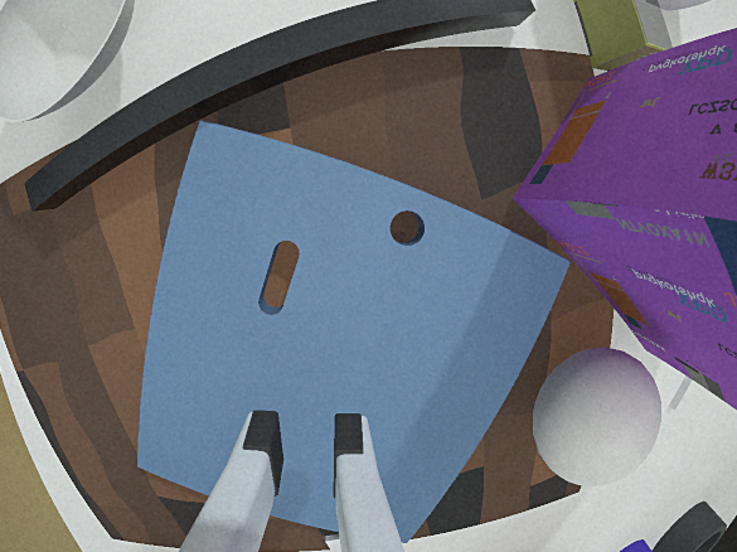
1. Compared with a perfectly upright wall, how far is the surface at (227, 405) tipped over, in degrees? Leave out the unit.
90
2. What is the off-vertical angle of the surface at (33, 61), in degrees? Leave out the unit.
42
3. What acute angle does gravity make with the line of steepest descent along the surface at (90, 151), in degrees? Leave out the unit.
90
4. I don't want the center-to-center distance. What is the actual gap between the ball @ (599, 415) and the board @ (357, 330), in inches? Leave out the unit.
0.5
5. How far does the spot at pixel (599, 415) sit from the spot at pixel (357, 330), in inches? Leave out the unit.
4.2
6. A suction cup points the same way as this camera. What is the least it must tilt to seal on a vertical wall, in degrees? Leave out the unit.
77
